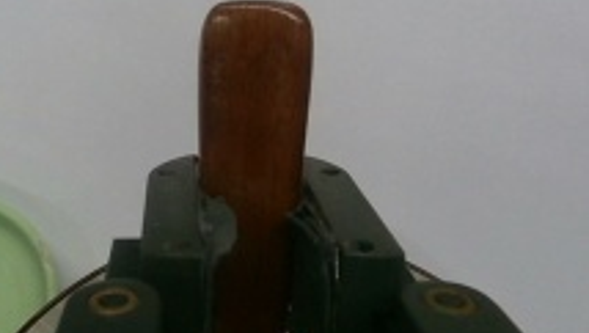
Depth comparison between point (320, 108) and the brown wooden handle at (257, 92): which is farther?
Answer: Point (320, 108)
Tell me how far it is between the brown wooden handle at (257, 92) and point (4, 268).
Answer: Approx. 145 millimetres
Depth-wise, which is further back, point (4, 268) or point (543, 136)?
Answer: Point (543, 136)
How much distance separates the camera from point (271, 254)?
Answer: Approx. 88 millimetres
How far is point (271, 254) located from point (249, 160)?
Answer: Approx. 14 millimetres
Between point (48, 185) and point (249, 160), which is nearer the lens?
Answer: Point (249, 160)
